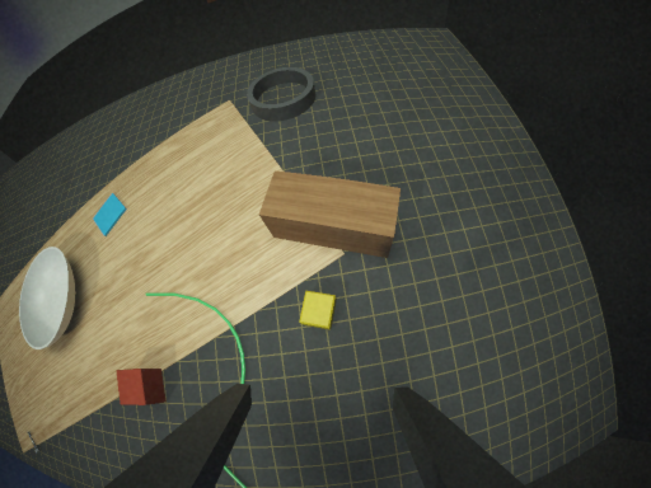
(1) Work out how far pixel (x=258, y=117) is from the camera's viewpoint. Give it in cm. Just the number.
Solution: 36.8
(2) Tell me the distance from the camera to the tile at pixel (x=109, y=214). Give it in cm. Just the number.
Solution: 33.3
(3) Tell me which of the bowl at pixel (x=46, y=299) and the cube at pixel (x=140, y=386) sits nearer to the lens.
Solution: cube
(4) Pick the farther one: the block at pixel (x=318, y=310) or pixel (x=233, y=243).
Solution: pixel (x=233, y=243)
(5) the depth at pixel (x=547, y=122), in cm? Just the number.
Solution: 27.4
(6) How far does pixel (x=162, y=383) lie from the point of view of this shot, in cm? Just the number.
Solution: 24.7
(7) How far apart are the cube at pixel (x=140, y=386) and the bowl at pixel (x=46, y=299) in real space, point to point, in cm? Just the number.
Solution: 26.1
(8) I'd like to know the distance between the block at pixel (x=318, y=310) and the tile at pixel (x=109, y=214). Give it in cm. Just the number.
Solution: 32.0
